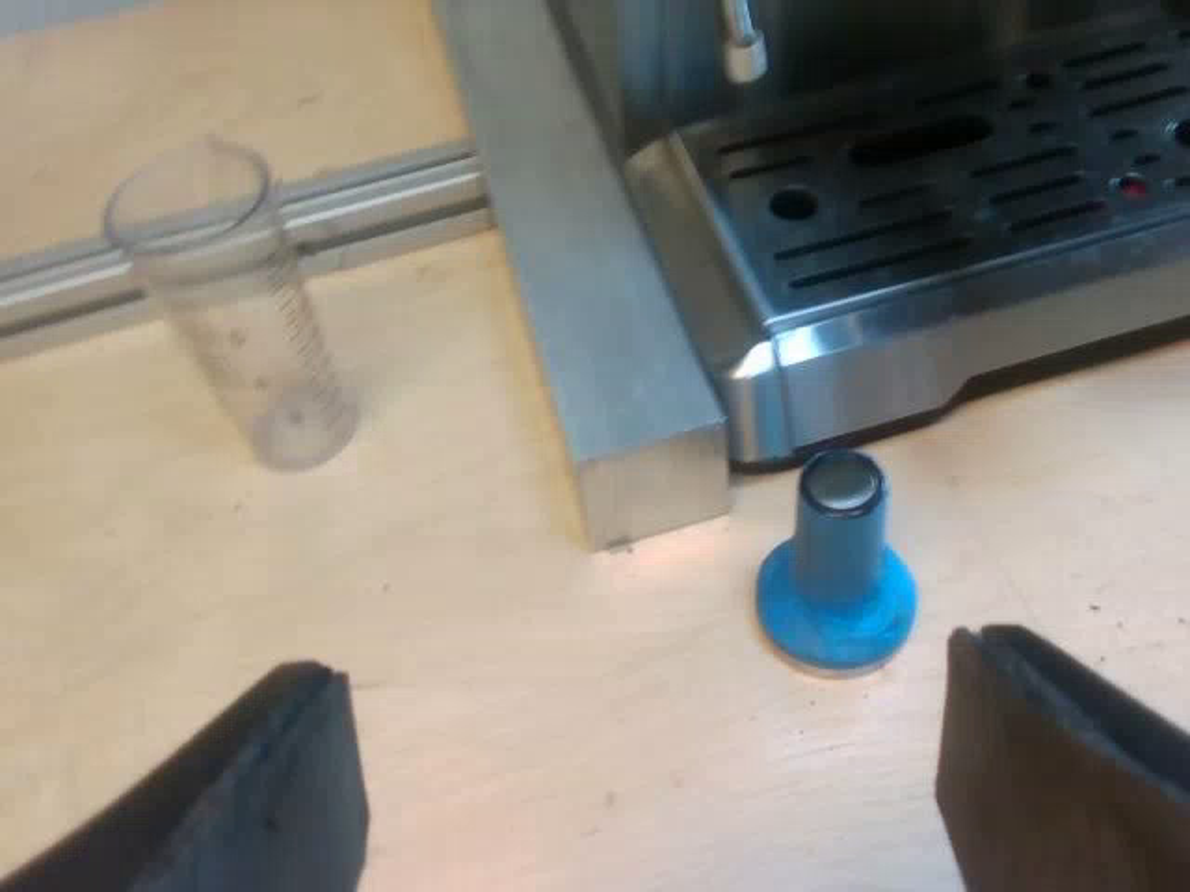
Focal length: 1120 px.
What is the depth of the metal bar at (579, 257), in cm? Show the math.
Real size: about 4.9 cm
Edge pixels: (514, 277), (644, 239)
Size in the image = sqrt((644 - 514)^2 + (277 - 239)^2) = 135 px
Distance = focal length * real size / size in the image = 1120 * 4.9 / 135 = 40.7 cm
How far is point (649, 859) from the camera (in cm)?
32.4
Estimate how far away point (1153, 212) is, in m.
0.38
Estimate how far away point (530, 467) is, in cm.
41.9
